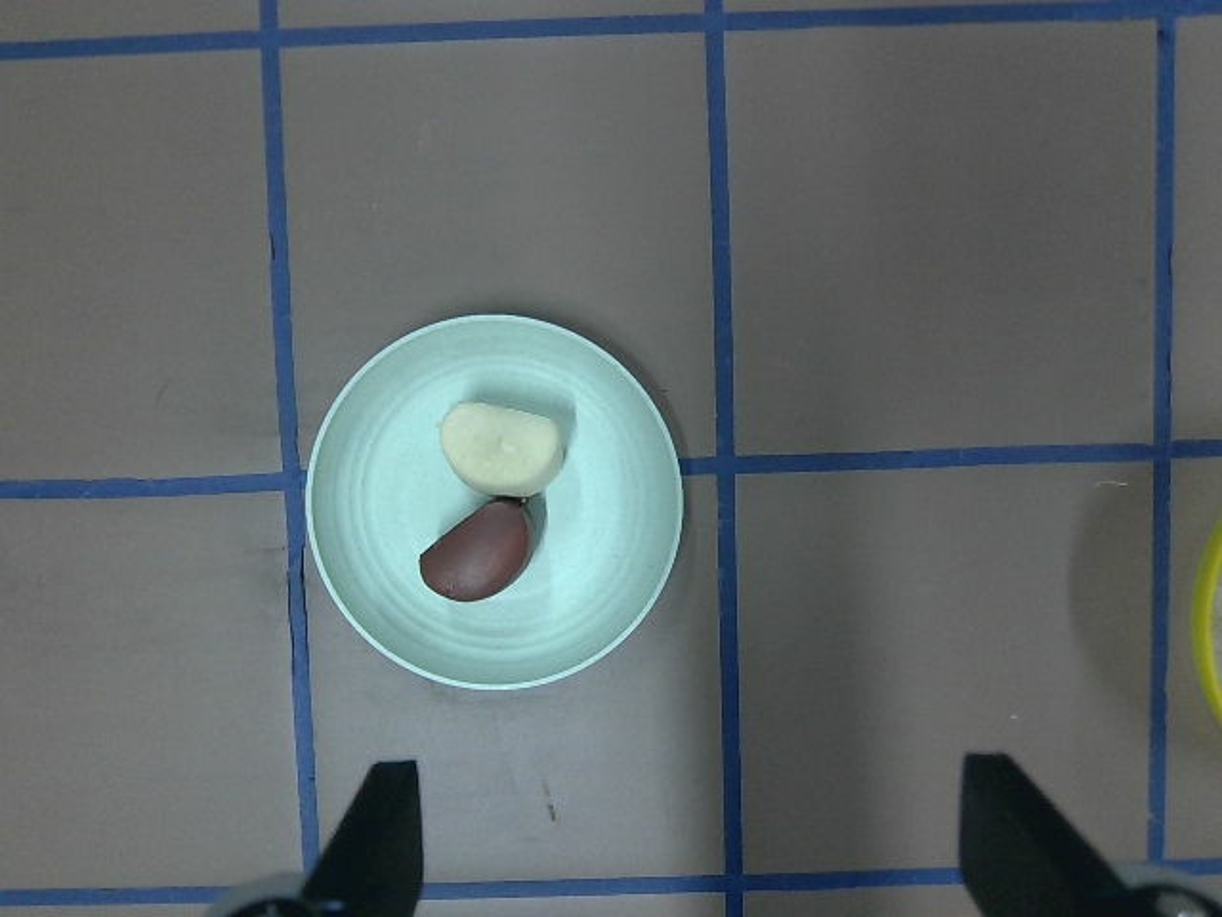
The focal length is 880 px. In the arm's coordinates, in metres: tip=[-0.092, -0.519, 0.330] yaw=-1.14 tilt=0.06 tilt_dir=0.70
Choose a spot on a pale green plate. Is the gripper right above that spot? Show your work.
Pale green plate: at (623, 516)
Spot straight below the gripper: (648, 536)
Error right in the picture ≈ -0.014 m
Error up in the picture ≈ 0.010 m
Picture right, in the arm's axes = (cos(yaw), sin(yaw)) = (cos(-1.14), sin(-1.14)) = (0.418, -0.909)
Picture up, in the arm's axes = (-sin(yaw), cos(yaw)) = (0.909, 0.418)
Move = error right · picture right + error up · picture up = -0.014 · (0.418, -0.909) + 0.010 · (0.909, 0.418) = (0.003, 0.017) m
Target = tip + move = (-0.092, -0.519) + (0.003, 0.017) = (-0.089, -0.502) m
Distance to move = √(0.003² + 0.017²) = 0.017 m
Lined up (within 0.02 m)? 0.017 < 0.02, so yes
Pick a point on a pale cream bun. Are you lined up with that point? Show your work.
Pale cream bun: at (503, 446)
Spot straight below the gripper: (648, 536)
Error right in the picture ≈ -0.075 m
Error up in the picture ≈ 0.051 m
Picture right, in the arm's axes = (cos(yaw), sin(yaw)) = (cos(-1.14), sin(-1.14)) = (0.418, -0.909)
Picture up, in the arm's axes = (-sin(yaw), cos(yaw)) = (0.909, 0.418)
Move = error right · picture right + error up · picture up = -0.075 · (0.418, -0.909) + 0.051 · (0.909, 0.418) = (0.015, 0.089) m
Target = tip + move = (-0.092, -0.519) + (0.015, 0.089) = (-0.077, -0.430) m
Distance to move = √(0.015² + 0.089²) = 0.090 m
Lined up (within 0.02 m)? 0.090 ≥ 0.02, so no
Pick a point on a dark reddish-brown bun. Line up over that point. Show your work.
Dark reddish-brown bun: at (476, 551)
Spot straight below the gripper: (648, 536)
Error right in the picture ≈ -0.089 m
Error up in the picture ≈ -0.003 m
Picture right, in the arm's axes = (cos(yaw), sin(yaw)) = (cos(-1.14), sin(-1.14)) = (0.418, -0.909)
Picture up, in the arm's axes = (-sin(yaw), cos(yaw)) = (0.909, 0.418)
Move = error right · picture right + error up · picture up = -0.089 · (0.418, -0.909) + (-0.003) · (0.909, 0.418) = (-0.040, 0.080) m
Target = tip + move = (-0.092, -0.519) + (-0.040, 0.080) = (-0.132, -0.439) m
Distance to move = √((-0.040)² + 0.080²) = 0.089 m
Already lined up (within 0.02 m)? 0.089 ≥ 0.02, so no
